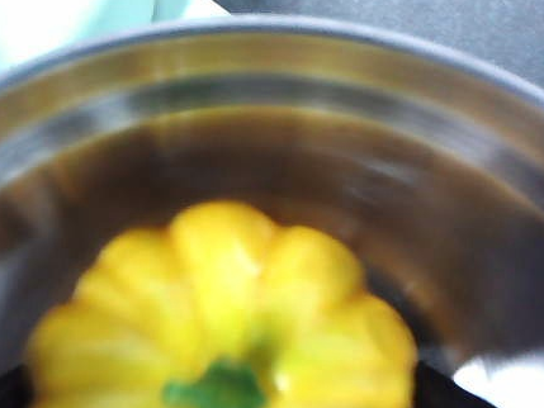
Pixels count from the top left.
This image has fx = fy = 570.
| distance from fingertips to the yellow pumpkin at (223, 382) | 3 cm. |
